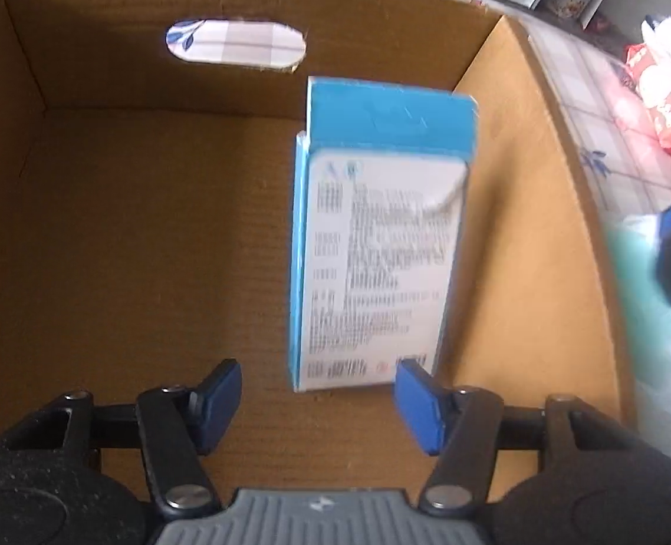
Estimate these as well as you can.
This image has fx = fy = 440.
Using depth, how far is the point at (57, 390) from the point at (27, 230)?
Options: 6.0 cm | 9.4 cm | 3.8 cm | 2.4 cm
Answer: 9.4 cm
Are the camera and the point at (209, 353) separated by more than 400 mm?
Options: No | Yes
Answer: No
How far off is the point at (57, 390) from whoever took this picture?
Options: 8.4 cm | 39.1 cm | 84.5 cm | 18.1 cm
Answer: 18.1 cm
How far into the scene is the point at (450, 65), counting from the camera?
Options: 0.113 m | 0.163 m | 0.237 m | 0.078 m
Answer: 0.237 m
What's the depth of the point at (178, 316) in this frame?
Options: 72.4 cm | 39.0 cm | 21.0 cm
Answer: 21.0 cm
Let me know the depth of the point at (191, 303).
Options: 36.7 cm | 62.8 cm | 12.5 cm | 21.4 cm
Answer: 21.4 cm
